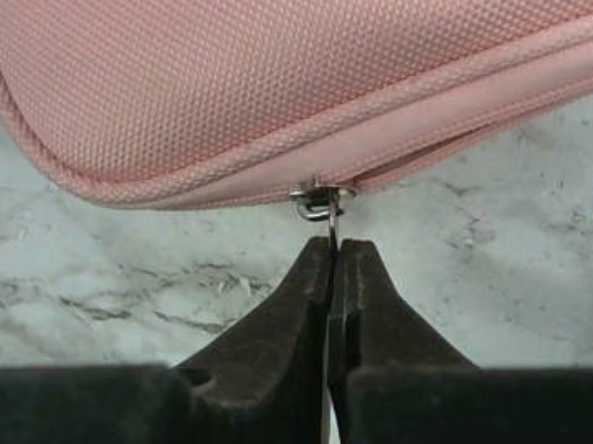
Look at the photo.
Point 453,385 and point 10,292: which of them is farther from the lens?

That would be point 10,292.

In this picture, how far from the camera is point 4,78 in mm? A rough figure will do.

148 mm.

Depth check: is point 2,47 in front of point 522,284 from the camera's point of view?

Yes

Distance of point 522,284 relative to point 2,47 in mm? A rough figure will do.

It's about 165 mm.

